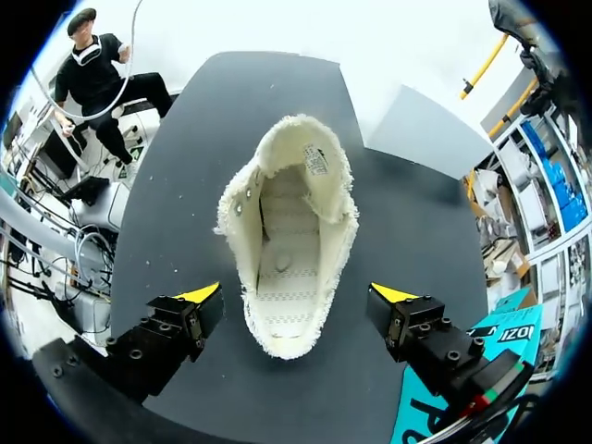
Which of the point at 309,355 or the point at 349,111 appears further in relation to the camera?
the point at 349,111

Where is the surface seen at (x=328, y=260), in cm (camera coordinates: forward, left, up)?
(15.7, -2.6, -3.4)

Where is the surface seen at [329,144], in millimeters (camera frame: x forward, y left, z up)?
(121, -21, 49)

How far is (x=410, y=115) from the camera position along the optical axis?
232 millimetres

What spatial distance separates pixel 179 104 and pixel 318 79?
1.081ft

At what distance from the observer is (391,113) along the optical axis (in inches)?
9.37

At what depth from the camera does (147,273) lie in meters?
0.175

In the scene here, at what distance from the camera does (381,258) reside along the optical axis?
237 millimetres

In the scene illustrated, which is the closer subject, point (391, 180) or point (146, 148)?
point (391, 180)

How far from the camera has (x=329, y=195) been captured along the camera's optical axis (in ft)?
0.487

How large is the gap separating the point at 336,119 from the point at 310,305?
1.043ft

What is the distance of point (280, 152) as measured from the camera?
0.463ft

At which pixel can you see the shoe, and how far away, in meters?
(291, 213), 0.231 meters

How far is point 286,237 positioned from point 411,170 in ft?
0.901

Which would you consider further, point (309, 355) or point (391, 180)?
point (391, 180)

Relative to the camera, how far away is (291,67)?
0.404 metres

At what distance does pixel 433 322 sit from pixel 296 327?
0.479 ft

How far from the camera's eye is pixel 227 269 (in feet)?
0.649
